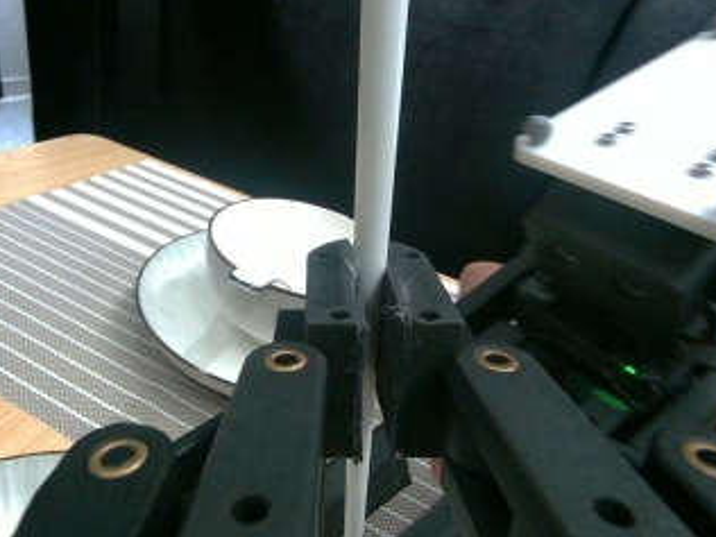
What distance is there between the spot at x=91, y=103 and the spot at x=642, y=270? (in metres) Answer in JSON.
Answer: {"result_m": 1.453}
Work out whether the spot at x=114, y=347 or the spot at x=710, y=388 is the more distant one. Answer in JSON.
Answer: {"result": "spot at x=114, y=347"}
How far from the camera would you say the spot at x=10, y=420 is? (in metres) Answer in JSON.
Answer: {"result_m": 0.223}
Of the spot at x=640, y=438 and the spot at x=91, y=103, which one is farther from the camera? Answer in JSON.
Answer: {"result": "spot at x=91, y=103"}
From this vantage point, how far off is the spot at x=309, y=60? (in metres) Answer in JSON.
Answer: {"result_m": 1.222}
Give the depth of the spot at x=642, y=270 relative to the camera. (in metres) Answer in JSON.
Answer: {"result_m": 0.132}
